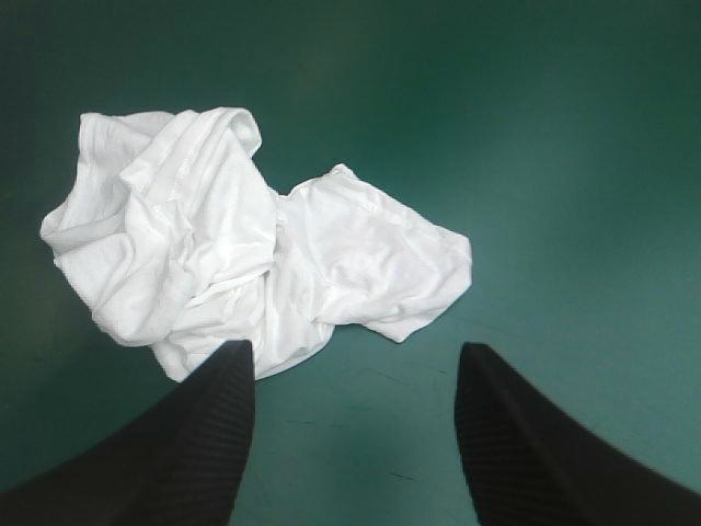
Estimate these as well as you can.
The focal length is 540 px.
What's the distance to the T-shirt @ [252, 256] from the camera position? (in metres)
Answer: about 0.416 metres
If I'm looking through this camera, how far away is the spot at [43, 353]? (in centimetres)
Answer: about 42.2 centimetres
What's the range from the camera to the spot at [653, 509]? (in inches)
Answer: about 2.5 inches
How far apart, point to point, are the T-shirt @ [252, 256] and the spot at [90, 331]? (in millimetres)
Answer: about 141 millimetres
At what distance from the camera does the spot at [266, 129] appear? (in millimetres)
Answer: about 487 millimetres
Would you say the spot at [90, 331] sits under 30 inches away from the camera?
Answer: yes
